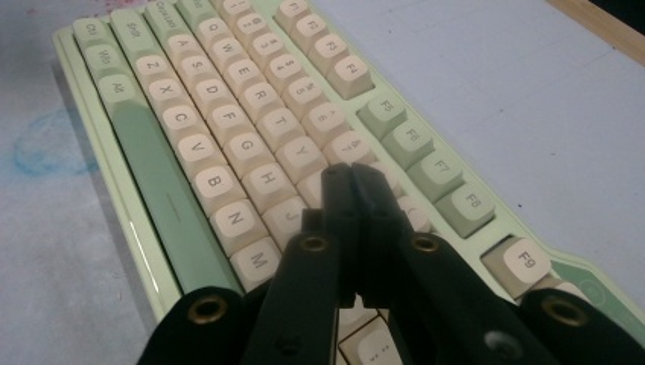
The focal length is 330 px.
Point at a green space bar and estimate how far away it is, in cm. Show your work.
Position in the image: (198, 260)
Endpoints: (147, 211), (190, 192)
Size in pixels = sqrt((190 - 147)**2 + (211 - 192)**2) = 47 px
Actual size ~ 1.7 cm
Depth = focal length * actual size / size in pixels = 330 * 1.7 / 47 = 11.9 cm
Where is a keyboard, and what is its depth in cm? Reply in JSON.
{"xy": [233, 98], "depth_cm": 15.8}
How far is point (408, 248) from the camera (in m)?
0.072
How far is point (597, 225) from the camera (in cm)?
18.0
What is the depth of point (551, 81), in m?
0.242
